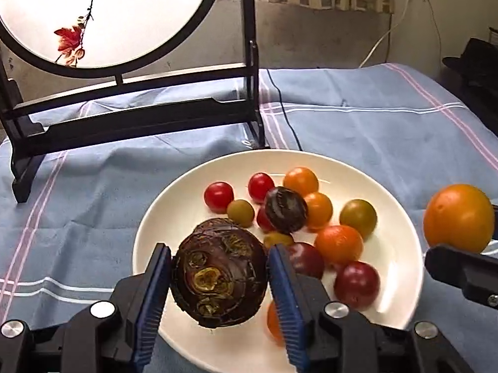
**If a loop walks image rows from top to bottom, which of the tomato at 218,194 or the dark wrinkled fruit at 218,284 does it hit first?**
The tomato.

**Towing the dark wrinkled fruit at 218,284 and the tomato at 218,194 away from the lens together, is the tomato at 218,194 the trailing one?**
No.

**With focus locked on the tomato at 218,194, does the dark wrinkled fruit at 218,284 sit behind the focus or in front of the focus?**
In front of the focus.

